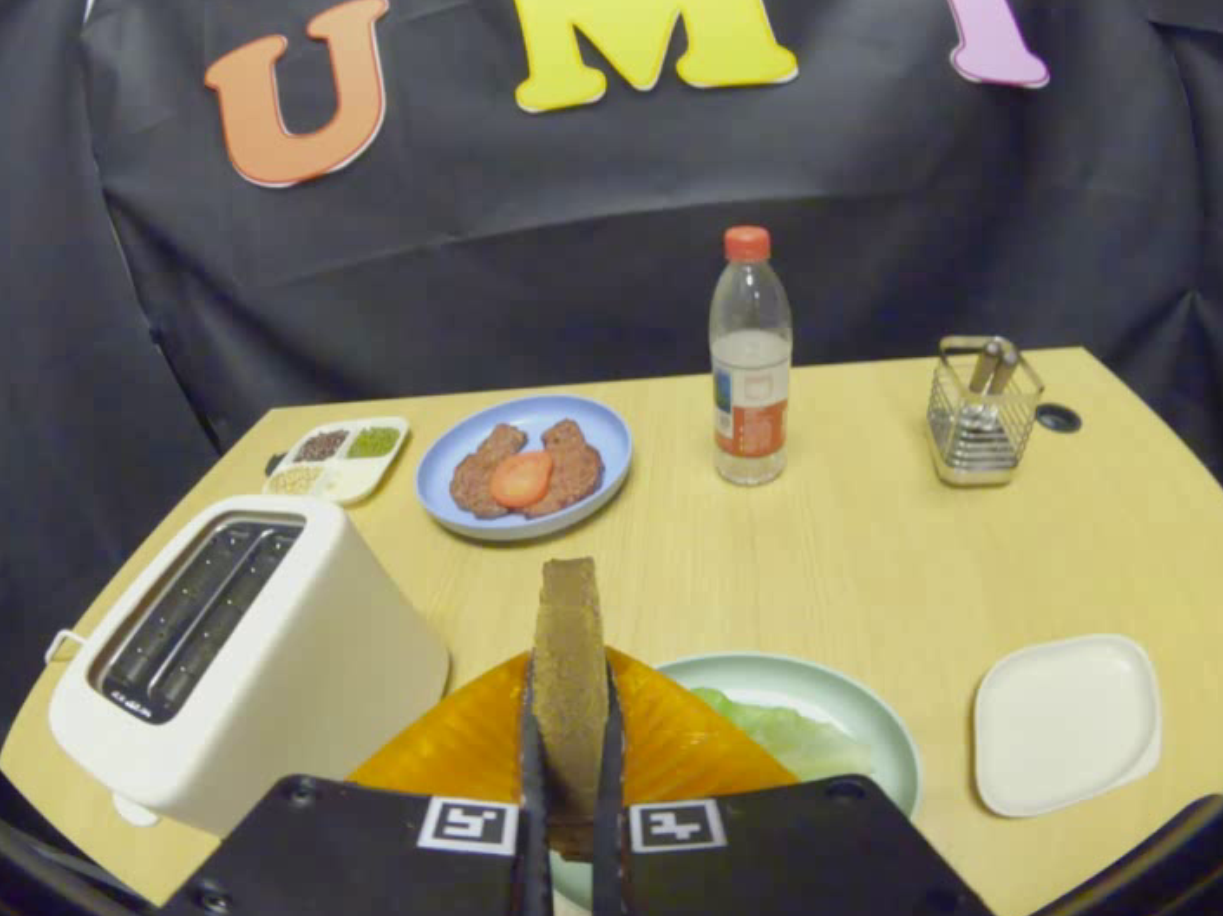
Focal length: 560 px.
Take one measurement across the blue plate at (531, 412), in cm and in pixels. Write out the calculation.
True size ≈ 21.8 cm
Edge pixels: (422, 503), (631, 433)
Size in the image = √((631 − 422)² + (503 − 433)²) = 220 px
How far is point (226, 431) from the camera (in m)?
0.918
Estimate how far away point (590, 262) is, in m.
0.723
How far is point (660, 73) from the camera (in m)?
0.579
